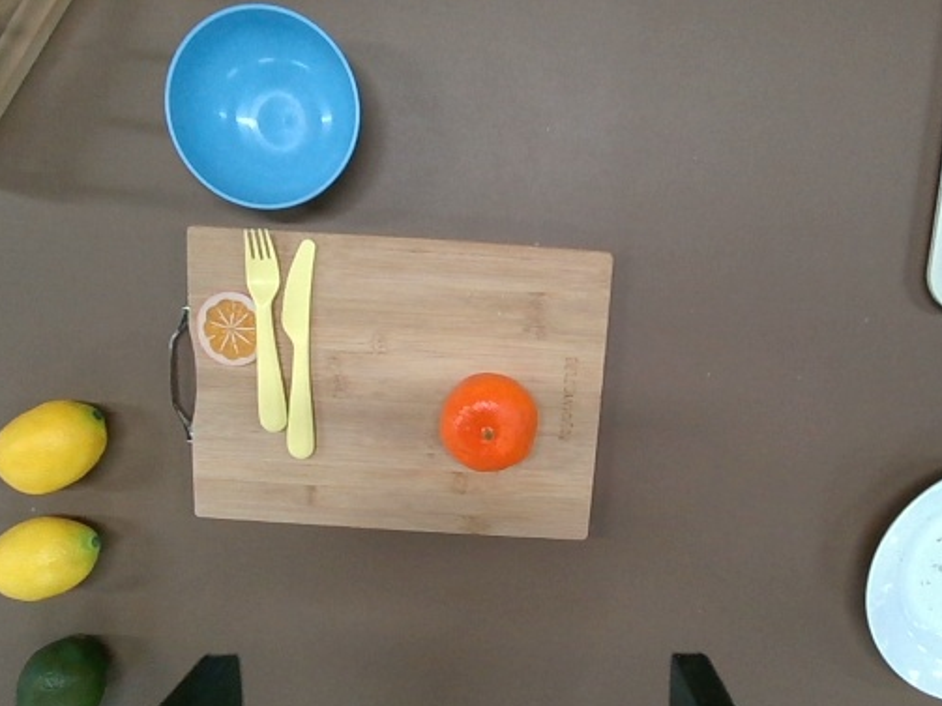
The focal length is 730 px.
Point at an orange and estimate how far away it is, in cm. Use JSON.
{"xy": [487, 414], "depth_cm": 52.8}
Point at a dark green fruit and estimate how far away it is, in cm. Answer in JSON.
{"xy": [62, 678], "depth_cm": 58.5}
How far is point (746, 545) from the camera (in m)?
0.624
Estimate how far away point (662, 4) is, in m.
0.536
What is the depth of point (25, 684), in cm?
58.6
